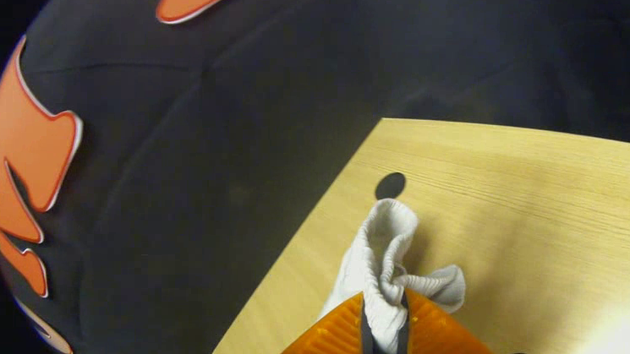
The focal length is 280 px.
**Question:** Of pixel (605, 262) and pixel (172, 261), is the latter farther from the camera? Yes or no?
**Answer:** Yes

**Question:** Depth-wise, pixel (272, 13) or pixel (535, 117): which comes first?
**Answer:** Pixel (272, 13)

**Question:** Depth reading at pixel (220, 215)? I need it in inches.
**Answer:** Approximately 17.2in

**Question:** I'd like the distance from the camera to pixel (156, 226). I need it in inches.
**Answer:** Approximately 15.0in

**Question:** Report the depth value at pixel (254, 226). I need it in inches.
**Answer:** Approximately 18.6in

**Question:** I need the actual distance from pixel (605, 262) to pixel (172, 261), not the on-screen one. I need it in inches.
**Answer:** Approximately 21.9in

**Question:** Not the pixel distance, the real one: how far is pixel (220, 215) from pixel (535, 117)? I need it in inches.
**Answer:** Approximately 27.7in

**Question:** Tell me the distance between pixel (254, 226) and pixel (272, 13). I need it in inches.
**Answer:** Approximately 16.6in

